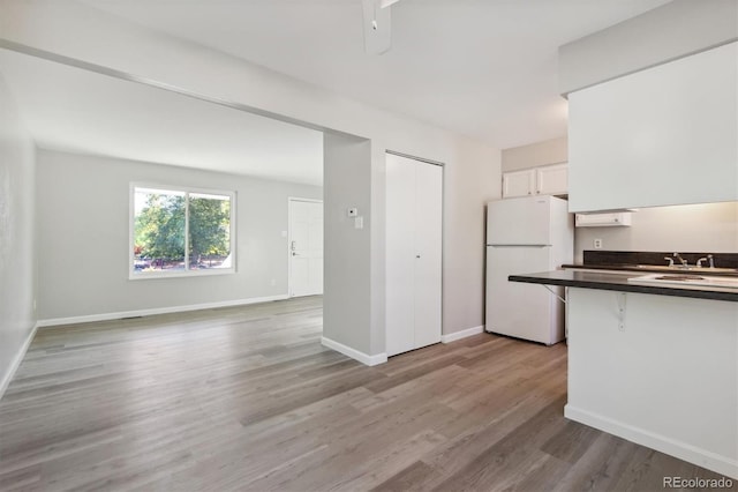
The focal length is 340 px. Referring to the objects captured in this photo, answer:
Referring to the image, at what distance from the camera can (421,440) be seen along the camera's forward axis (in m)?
2.01

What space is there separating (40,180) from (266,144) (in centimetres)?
317

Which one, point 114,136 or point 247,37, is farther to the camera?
point 114,136

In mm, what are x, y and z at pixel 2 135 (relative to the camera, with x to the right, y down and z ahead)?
(-2743, -825, 2562)

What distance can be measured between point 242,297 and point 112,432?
4.48m

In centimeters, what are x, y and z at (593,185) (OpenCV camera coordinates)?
(143, -39, 218)

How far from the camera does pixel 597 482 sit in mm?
1660

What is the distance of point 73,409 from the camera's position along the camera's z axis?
2404 mm

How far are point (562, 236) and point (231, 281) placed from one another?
5.42 metres

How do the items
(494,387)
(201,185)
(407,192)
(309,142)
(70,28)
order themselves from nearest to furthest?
(70,28)
(494,387)
(407,192)
(309,142)
(201,185)

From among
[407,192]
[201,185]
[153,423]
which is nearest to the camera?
[153,423]

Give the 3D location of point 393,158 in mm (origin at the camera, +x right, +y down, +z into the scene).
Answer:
(252, -887, 3482)

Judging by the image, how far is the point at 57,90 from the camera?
2910mm

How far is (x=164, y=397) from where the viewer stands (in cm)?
259

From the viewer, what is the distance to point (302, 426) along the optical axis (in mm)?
2172

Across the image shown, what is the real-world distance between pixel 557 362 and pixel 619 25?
2798 millimetres

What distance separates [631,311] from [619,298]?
9 centimetres

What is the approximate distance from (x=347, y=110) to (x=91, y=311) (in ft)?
15.9

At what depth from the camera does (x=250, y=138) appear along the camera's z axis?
13.8 feet

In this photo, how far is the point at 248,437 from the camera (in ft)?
6.74

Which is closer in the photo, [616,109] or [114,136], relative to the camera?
[616,109]

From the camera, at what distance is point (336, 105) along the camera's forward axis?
2.98 metres

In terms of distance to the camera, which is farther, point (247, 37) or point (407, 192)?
point (407, 192)
